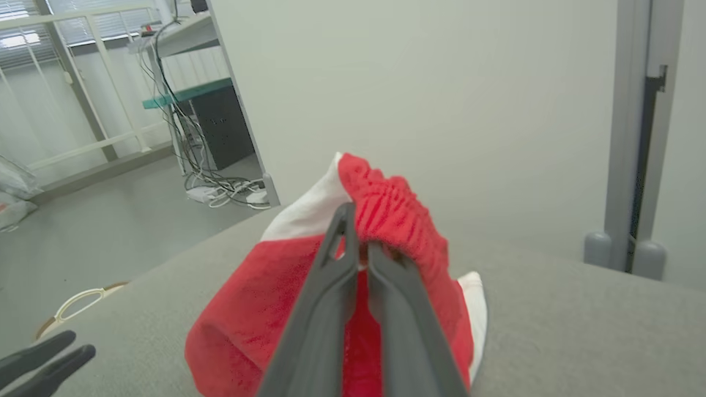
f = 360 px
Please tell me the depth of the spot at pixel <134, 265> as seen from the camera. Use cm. 140.7
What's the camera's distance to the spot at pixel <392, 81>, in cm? 71.8
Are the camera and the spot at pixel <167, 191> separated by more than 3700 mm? no
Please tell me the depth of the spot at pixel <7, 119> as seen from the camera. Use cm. 213.8
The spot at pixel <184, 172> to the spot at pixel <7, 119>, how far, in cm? 107.5
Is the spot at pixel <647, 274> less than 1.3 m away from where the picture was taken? yes
